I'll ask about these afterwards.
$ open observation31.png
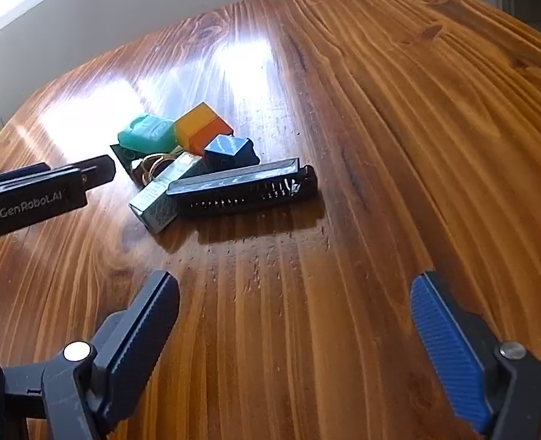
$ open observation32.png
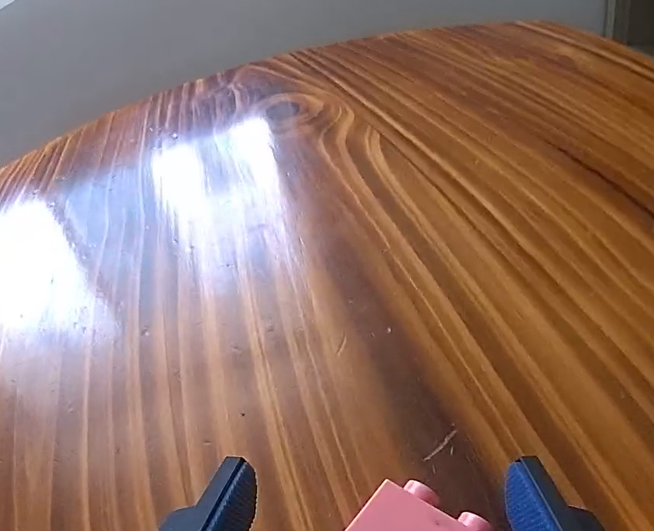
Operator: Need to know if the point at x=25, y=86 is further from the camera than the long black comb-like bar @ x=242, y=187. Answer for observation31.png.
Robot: Yes
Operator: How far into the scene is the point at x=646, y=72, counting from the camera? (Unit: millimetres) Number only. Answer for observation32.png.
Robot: 386
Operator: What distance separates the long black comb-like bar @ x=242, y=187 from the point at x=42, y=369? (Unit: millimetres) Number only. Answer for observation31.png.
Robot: 178
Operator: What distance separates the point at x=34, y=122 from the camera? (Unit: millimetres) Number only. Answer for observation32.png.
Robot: 891
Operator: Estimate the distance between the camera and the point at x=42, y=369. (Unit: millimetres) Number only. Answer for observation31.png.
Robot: 72
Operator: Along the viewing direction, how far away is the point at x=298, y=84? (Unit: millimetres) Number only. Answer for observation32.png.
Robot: 417
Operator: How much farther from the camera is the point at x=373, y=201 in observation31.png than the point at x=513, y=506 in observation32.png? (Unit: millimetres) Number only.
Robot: 126
